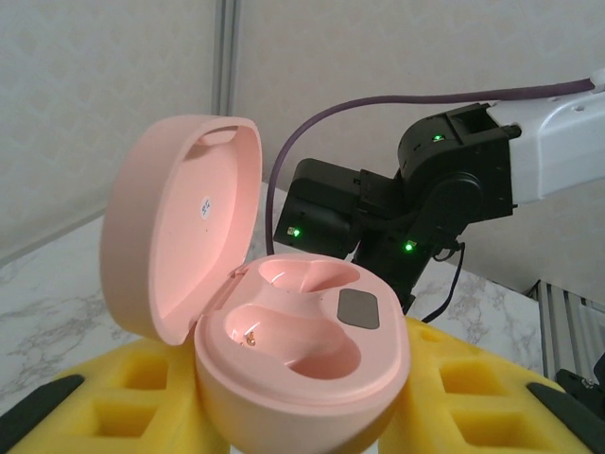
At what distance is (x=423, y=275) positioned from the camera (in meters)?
0.64

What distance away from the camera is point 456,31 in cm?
57.6

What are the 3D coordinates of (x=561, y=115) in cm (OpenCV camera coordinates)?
(15.6, -6.6, 21.9)

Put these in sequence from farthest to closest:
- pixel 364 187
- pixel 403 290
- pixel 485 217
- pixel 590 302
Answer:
pixel 590 302, pixel 403 290, pixel 364 187, pixel 485 217

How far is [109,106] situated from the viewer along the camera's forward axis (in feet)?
1.89

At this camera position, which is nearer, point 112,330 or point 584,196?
point 112,330

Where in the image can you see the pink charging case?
(302, 351)

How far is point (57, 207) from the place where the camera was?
0.57m

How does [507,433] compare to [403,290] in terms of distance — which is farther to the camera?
[403,290]

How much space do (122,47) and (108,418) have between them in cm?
62.3

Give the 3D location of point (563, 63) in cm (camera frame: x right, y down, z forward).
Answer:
(38.7, -23.8, 53.7)

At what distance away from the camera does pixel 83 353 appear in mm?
417

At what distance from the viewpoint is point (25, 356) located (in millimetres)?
401

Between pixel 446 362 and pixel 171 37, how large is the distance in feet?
2.30

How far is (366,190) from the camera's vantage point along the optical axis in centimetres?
27.5

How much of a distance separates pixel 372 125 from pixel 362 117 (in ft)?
0.08

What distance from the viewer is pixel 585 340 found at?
0.59 m

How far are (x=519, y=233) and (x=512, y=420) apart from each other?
2.383 ft
